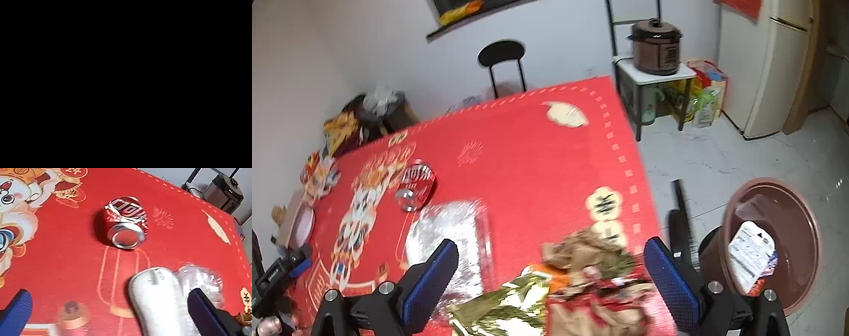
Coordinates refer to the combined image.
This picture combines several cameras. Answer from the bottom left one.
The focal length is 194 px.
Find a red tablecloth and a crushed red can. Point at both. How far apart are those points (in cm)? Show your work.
Red tablecloth: at (54, 237), depth ≈ 32.8 cm
Crushed red can: at (126, 222), depth ≈ 32.9 cm
Difference across the image ≈ 12.6 cm
Depth difference = 32.9 - 32.8 = 0.1 cm
Straight-line distance = √(difference across the image² + depth difference²) = √(12.6² + 0.1²) = 12.6 cm
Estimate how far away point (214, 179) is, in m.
1.218
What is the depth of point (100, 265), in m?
0.326
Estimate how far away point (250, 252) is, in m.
1.495
